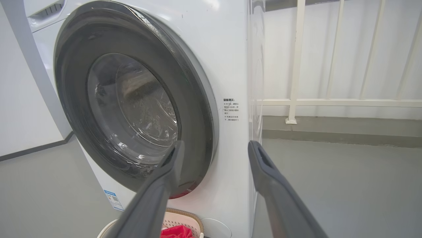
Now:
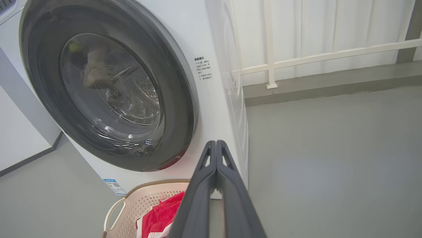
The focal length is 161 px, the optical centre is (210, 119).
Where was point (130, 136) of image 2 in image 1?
[140, 156]
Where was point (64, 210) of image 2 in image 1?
[59, 211]
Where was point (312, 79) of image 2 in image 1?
[334, 122]
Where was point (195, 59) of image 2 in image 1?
[224, 100]
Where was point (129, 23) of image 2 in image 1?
[166, 56]
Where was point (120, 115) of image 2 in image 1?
[137, 132]
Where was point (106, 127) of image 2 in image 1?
[120, 144]
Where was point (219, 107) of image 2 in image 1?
[239, 151]
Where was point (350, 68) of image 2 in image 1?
[376, 117]
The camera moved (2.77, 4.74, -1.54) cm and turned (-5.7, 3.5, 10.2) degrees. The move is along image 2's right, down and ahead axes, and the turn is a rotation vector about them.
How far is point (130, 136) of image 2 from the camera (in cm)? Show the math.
In image 1: (140, 156)
Lens distortion: small
Without the rotation = (140, 156) rotated by (5.7, -3.5, -10.2) degrees = (136, 153)
Parallax in y = 153 - 136 = 17 px
Pixels from centre = 153 - 119 = 34 px
Depth = (focal length × move down - pixels from centre × move ahead) / parallax = (161 × 4.74 - 34 × (-1.54)) / 17 = (763.14 - (-52.36)) / 17 = 815.5 / 17 = 48.0 cm
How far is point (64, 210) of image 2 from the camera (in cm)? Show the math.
In image 1: (59, 211)
Lens distortion: too large to triangulate
Depth by eye ≈ 70.0 cm
